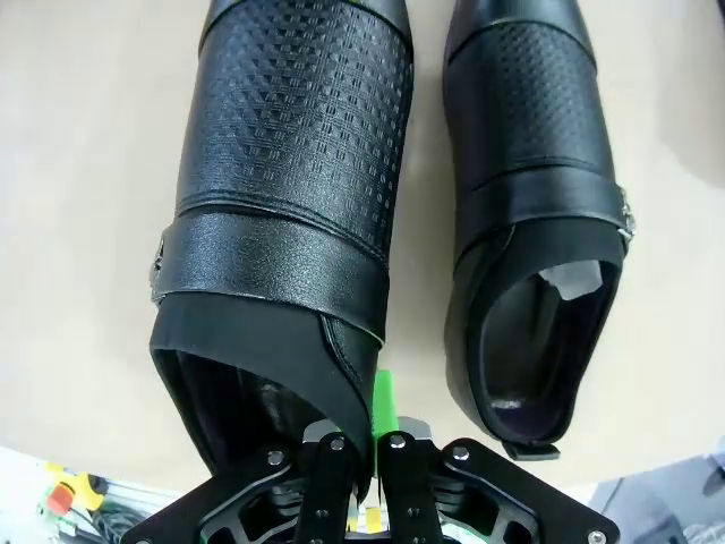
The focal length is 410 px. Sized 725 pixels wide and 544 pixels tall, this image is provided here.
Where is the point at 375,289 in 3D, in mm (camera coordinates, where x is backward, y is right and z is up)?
(-112, 3, -2)

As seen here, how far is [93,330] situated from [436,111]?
27.4 cm

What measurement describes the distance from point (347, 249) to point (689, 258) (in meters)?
0.287

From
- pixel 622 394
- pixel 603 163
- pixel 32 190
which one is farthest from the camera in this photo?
pixel 622 394

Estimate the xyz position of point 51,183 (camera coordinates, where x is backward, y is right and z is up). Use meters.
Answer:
(-0.217, -0.211, 0.066)

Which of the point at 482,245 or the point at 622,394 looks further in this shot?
the point at 622,394

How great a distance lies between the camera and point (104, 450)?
0.977 feet

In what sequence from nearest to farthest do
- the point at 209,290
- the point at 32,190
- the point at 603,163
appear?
the point at 209,290
the point at 603,163
the point at 32,190

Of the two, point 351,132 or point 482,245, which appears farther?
point 482,245

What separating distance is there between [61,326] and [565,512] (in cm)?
33.0

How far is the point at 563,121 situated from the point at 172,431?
12.93 inches

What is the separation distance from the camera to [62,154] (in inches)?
8.30

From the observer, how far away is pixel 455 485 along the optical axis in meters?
0.093

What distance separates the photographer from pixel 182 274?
0.096 metres

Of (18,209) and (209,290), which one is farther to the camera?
(18,209)

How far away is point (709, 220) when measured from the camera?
9.10 inches

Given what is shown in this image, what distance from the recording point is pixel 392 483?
90 millimetres

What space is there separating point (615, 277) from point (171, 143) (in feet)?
0.799

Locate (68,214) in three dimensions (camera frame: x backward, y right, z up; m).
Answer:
(-0.225, -0.198, 0.044)

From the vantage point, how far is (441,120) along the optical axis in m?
0.212

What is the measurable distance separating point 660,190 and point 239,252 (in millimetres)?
272

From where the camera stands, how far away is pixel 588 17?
7.35 inches

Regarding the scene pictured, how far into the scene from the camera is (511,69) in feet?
0.510
